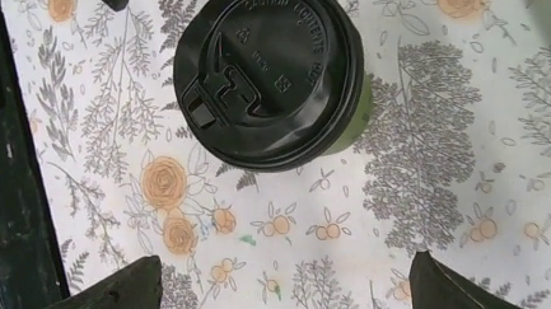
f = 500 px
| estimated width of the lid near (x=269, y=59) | 3.3 inches. |
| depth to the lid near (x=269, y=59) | 8.6 inches. |
